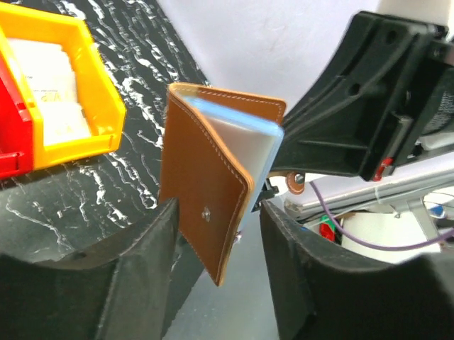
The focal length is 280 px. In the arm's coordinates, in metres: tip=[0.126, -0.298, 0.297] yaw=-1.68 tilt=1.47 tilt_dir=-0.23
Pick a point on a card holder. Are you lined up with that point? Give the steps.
Card holder: pixel (202, 173)
Spot straight below the gripper: (32, 273)
Offset right in the picture ≈ -0.012 m (as if seen from straight overhead; perspective puts the point's pixel right of the landing spot)
Offset up in the picture ≈ 0.016 m
Picture right, in the arm's axes = (cos(yaw), sin(yaw)) = (cos(-1.68), sin(-1.68)) = (-0.109, -0.994)
Picture up, in the arm's axes = (-sin(yaw), cos(yaw)) = (0.994, -0.109)
Move = offset right × picture right + offset up × picture up = -0.012 × (-0.109, -0.994) + 0.016 × (0.994, -0.109) = (0.017, 0.010) m
New position = tip + move = (0.126, -0.298) + (0.017, 0.010) = (0.143, -0.288) m
Distance to move = √(0.017² + 0.010²) = 0.01972 m
Lined up (within 0.02 m)? 0.01972 < 0.02, so yes
